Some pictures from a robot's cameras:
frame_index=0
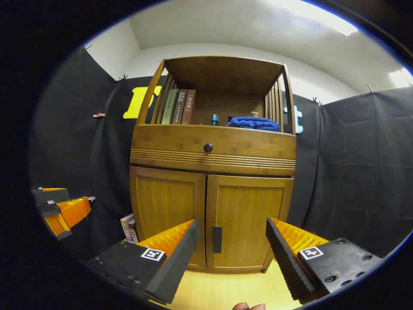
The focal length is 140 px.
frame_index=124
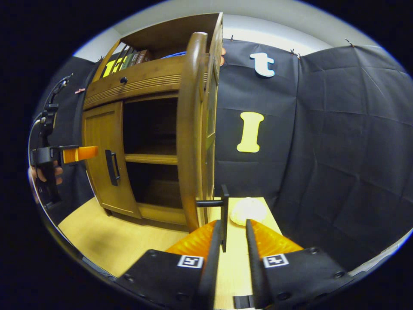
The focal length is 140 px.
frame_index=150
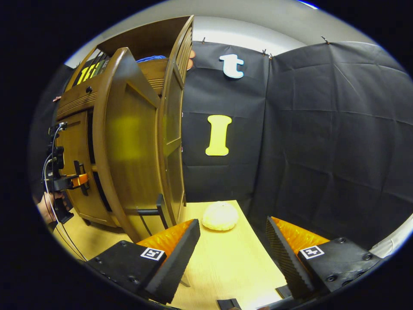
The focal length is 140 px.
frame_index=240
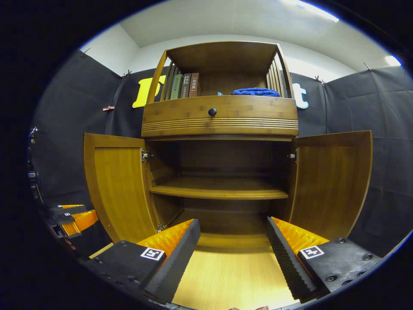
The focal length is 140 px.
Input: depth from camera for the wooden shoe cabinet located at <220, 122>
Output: ~416 mm
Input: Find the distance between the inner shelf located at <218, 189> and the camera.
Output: ~537 mm
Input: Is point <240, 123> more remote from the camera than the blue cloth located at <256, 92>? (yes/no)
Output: No
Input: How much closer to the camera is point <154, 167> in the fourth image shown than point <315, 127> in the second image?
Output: 155 mm
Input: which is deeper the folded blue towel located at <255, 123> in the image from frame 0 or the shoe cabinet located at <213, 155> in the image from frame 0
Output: The folded blue towel
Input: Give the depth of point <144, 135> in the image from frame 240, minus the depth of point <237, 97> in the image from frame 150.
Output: -494 mm
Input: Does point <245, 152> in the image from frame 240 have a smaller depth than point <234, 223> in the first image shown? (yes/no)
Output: No
